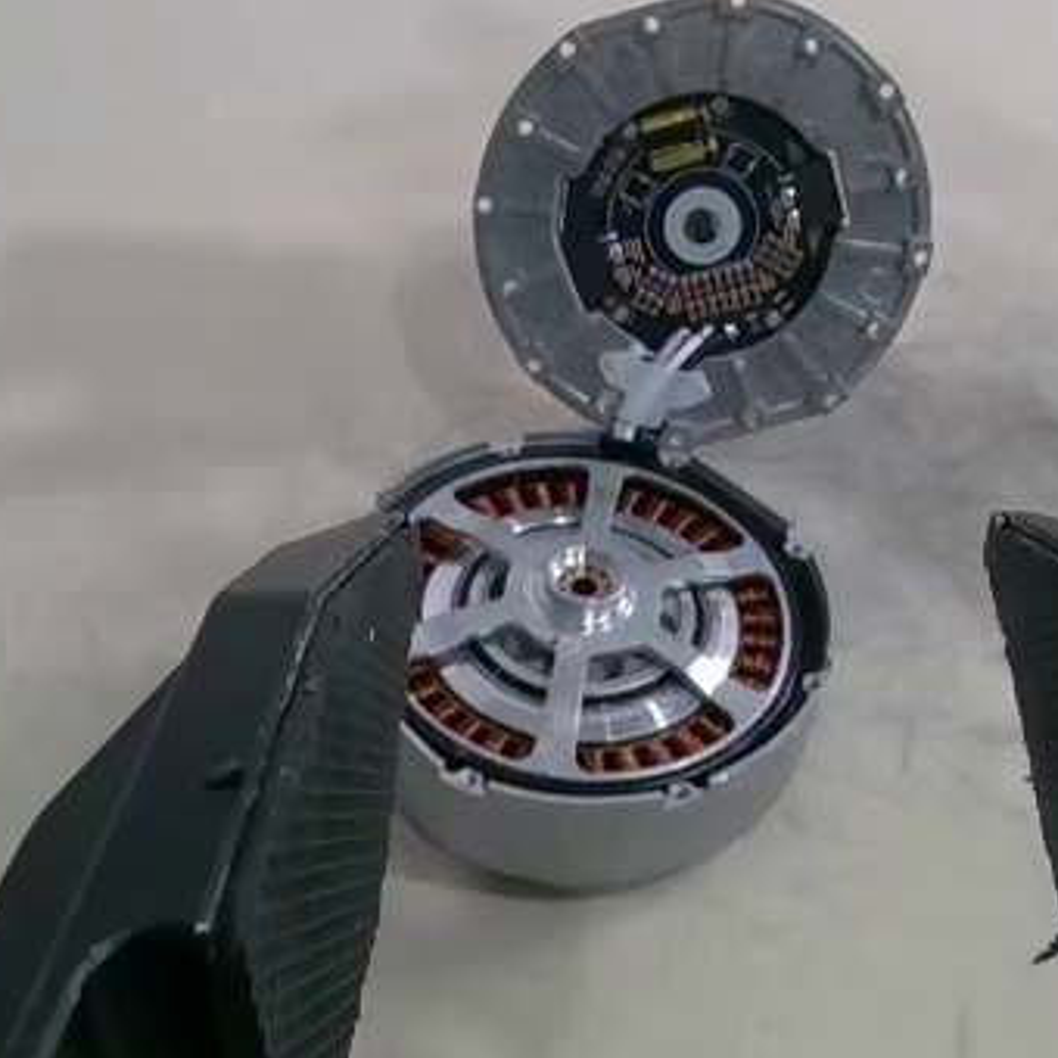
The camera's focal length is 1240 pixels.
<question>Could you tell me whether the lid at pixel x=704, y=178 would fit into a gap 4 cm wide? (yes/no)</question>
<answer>no</answer>
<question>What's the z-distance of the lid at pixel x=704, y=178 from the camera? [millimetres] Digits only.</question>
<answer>236</answer>
